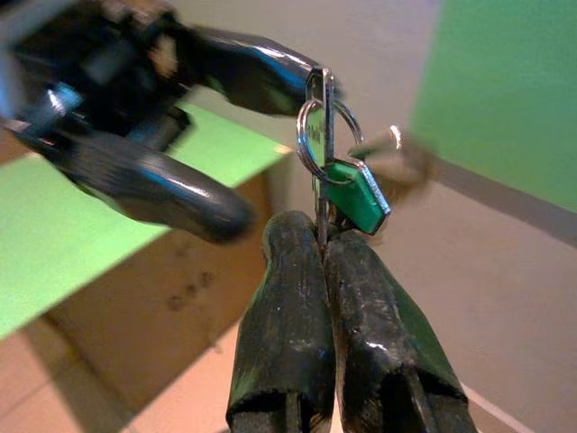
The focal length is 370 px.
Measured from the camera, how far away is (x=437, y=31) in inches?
17.61

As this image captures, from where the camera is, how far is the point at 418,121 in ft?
1.71

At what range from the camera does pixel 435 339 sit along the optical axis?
0.211 feet

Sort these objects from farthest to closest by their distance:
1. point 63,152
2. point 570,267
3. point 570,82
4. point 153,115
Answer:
point 570,267, point 570,82, point 153,115, point 63,152

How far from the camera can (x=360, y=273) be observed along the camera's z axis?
0.07 meters

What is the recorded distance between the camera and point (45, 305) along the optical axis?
486mm

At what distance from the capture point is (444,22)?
0.44 m

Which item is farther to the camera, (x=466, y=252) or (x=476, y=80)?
(x=466, y=252)

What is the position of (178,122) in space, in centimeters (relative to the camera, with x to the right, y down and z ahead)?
(-5.0, -3.9, 16.0)

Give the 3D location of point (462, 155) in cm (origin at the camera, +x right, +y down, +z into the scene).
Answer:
(23.9, -7.7, 50.1)

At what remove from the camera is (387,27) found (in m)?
0.49

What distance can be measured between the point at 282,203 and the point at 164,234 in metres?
0.32

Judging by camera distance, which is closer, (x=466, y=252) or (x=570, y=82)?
(x=570, y=82)

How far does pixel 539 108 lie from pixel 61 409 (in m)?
1.10

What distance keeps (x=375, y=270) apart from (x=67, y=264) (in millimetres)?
568

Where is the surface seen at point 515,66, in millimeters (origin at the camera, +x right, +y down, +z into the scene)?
(254, -163, 407)

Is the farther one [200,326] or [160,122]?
[200,326]

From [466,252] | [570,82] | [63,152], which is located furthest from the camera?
[466,252]

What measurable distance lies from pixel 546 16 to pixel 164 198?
443mm

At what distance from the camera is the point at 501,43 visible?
0.41 metres

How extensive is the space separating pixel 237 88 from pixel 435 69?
0.41 meters

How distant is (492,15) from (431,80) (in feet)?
0.33

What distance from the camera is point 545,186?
0.44 m
